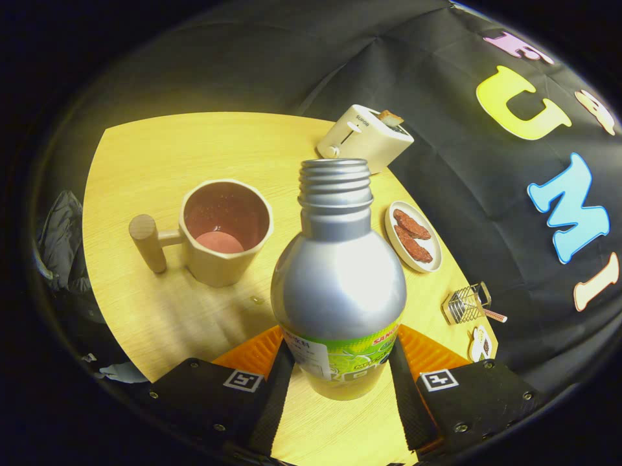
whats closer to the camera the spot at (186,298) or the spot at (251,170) The spot at (186,298)
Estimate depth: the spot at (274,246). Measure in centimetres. ~30.3 cm
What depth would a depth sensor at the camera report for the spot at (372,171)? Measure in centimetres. ~52.9 cm
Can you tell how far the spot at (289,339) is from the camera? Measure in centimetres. ~9.1 cm
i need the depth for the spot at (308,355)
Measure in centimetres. ~8.8 cm
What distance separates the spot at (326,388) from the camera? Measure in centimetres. ~10.7 cm
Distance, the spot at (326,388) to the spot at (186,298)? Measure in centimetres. ~18.9 cm
